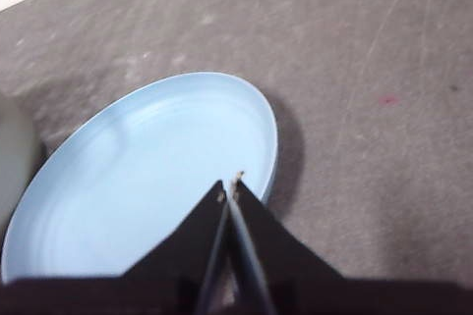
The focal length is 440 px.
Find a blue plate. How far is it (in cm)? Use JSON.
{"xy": [119, 185], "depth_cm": 32.8}
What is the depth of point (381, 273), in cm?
20.5
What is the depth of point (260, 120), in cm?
29.7
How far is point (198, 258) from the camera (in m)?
0.09
